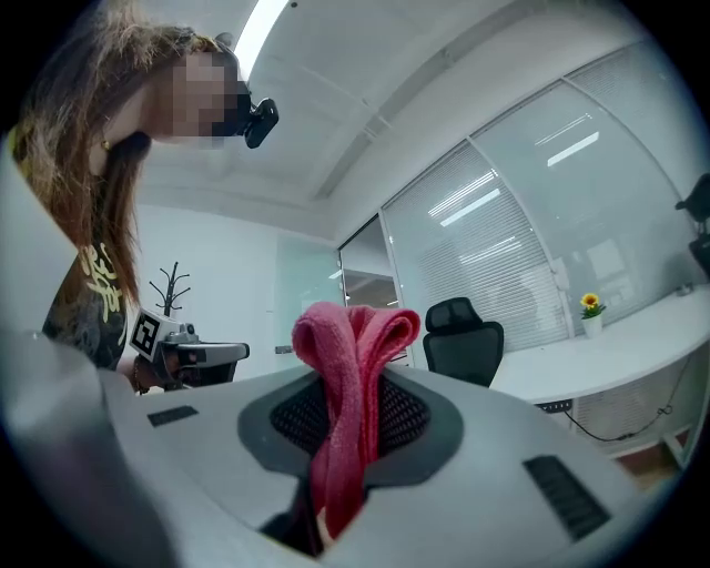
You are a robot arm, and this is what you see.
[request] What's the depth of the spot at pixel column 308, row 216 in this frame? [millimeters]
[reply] The spot at pixel column 308, row 216 sits about 2493 mm away.
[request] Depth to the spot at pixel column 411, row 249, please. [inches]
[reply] Roughly 56 in from the viewpoint.
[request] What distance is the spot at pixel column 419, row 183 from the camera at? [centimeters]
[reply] Looks like 140 cm.
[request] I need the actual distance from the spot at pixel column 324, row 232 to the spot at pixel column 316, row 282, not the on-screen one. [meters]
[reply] Roughly 0.92 m in a straight line.
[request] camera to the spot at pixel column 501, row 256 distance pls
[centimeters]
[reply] Maybe 83 cm.
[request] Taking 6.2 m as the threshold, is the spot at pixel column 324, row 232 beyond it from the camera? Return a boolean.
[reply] false
